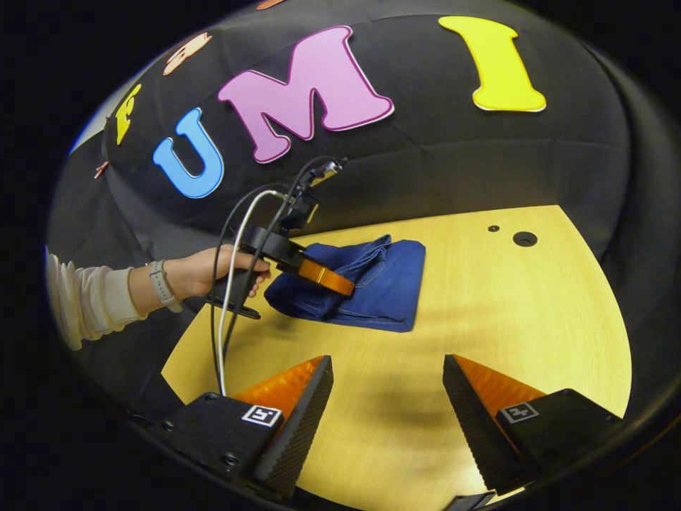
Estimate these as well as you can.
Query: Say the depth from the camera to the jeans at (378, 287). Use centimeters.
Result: 42.4 cm
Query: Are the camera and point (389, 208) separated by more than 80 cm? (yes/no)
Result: no
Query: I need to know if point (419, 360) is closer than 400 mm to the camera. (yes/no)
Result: yes
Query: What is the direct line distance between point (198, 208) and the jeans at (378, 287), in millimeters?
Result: 778 mm
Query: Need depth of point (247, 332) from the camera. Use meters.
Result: 0.521 m
